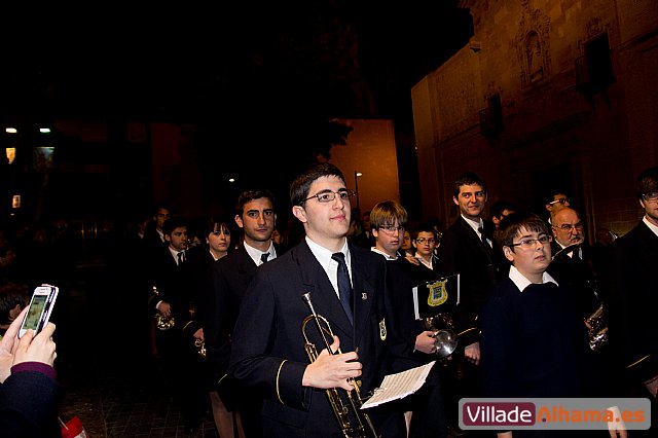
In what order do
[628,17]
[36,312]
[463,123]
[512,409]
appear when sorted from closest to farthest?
[36,312]
[512,409]
[628,17]
[463,123]

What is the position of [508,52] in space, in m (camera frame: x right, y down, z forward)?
(6.90, -6.39, 18.16)

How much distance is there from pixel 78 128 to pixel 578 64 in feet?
94.9

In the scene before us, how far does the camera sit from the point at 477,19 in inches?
794

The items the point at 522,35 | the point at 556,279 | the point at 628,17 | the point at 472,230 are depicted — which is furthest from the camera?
the point at 522,35

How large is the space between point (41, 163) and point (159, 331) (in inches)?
530

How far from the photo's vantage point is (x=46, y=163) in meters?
17.6

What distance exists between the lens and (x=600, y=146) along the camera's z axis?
14.2 m

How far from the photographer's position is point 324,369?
2197 mm

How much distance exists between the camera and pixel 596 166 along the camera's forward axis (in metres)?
14.4

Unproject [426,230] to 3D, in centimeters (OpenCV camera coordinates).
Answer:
(128, 16, 622)

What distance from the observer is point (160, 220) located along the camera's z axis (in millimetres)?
10047

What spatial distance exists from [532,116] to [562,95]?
1.76m

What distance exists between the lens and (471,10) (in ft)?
67.9

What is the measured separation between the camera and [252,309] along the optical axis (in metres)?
2.54

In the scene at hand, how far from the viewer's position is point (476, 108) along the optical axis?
2077 cm

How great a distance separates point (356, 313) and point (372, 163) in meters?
32.4

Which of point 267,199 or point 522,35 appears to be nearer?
point 267,199

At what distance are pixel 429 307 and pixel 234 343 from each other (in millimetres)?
2116

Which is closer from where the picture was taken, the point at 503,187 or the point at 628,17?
the point at 628,17

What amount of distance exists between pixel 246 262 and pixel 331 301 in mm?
1942

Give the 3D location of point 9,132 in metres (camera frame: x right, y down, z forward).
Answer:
(-10.12, -2.75, 14.96)

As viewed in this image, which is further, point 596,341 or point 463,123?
point 463,123
